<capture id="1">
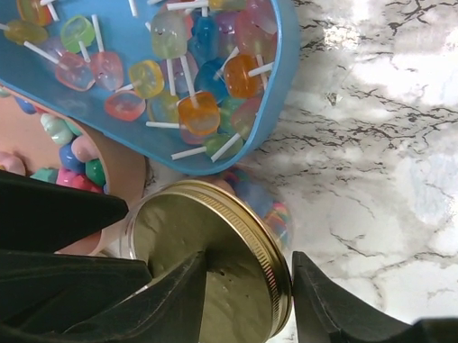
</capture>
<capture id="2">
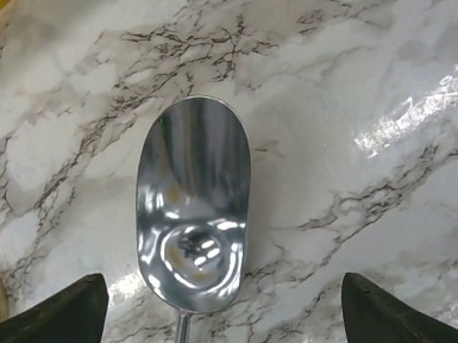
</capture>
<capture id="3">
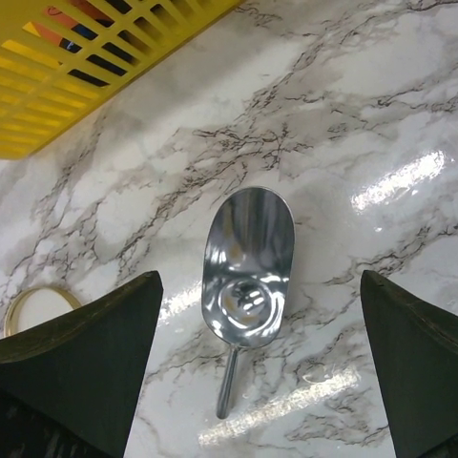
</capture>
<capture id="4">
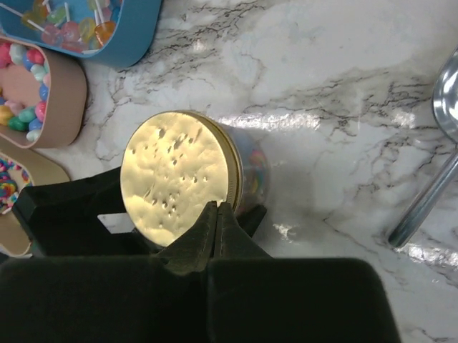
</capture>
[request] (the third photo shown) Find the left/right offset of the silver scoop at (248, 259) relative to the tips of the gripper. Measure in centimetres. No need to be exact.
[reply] 1 centimetre left.
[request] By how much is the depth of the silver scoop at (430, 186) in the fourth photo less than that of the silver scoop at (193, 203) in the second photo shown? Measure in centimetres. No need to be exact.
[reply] 9 centimetres.
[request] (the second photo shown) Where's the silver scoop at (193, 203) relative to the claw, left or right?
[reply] Left.
